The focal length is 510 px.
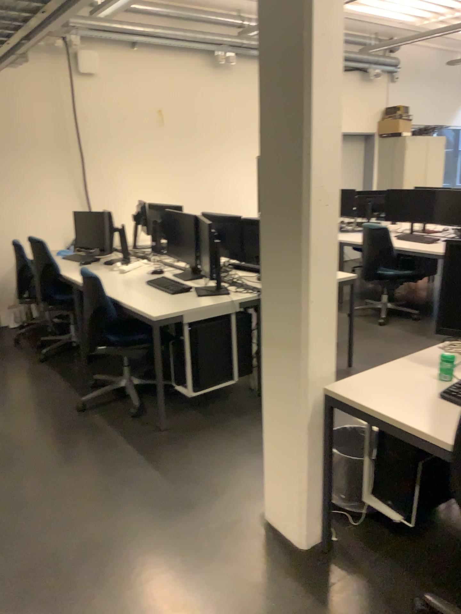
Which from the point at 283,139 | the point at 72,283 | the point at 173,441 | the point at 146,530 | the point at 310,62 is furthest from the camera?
the point at 72,283

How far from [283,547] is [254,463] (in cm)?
63

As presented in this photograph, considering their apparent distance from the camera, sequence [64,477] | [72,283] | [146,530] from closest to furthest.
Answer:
[146,530], [64,477], [72,283]

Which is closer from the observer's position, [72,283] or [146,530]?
[146,530]

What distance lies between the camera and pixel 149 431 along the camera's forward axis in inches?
122

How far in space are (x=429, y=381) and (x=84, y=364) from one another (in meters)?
2.89

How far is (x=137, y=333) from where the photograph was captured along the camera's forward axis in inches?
137

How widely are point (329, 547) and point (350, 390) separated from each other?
0.73m

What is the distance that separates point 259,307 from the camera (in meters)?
2.09

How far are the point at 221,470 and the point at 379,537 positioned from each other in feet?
2.83

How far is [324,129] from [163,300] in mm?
1834

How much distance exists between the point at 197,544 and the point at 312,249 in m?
1.33

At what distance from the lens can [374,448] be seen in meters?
2.14

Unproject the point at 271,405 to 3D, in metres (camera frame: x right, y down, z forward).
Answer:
(0.17, 0.44, 2.13)

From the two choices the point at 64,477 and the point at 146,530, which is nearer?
the point at 146,530

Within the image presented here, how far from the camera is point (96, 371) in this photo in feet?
13.1

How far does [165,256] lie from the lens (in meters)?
4.63

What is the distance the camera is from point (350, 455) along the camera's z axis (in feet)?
7.48

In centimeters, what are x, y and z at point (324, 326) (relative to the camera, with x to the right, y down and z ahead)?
(34, 9, 187)

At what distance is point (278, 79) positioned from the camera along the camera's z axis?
5.81ft

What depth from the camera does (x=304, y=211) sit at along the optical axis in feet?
5.85

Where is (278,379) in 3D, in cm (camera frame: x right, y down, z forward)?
(20, 32, 208)

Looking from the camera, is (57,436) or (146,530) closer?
(146,530)
